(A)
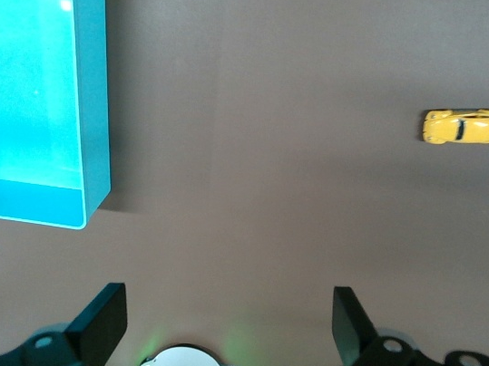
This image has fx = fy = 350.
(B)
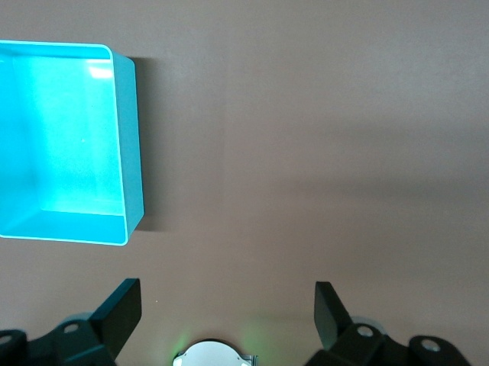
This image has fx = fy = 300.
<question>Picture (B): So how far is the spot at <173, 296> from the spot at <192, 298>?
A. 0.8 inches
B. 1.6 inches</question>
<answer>B</answer>
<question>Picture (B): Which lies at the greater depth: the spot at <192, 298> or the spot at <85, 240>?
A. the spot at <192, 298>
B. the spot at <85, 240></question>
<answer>A</answer>
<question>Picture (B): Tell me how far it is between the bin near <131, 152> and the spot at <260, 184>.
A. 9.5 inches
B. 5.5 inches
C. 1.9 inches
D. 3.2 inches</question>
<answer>A</answer>
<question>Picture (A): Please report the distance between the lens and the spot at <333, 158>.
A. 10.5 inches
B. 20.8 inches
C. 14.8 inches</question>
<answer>B</answer>
